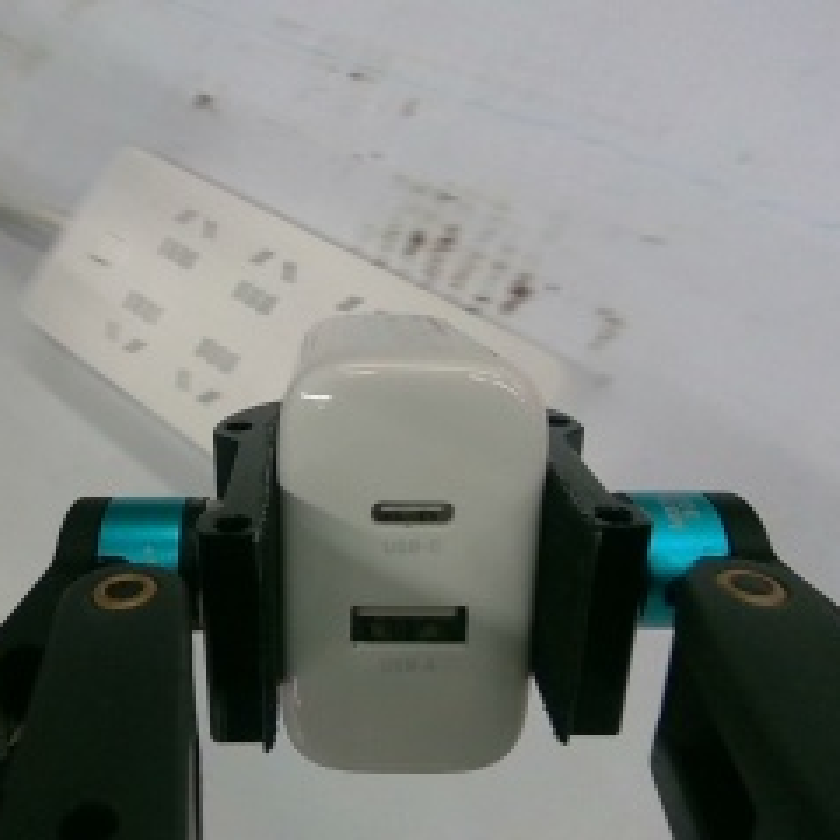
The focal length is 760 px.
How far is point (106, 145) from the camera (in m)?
0.367
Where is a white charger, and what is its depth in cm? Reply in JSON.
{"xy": [411, 446], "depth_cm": 8.4}
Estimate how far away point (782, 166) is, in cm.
24.4
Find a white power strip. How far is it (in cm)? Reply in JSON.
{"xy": [183, 285], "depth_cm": 29.0}
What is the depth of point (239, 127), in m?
0.338
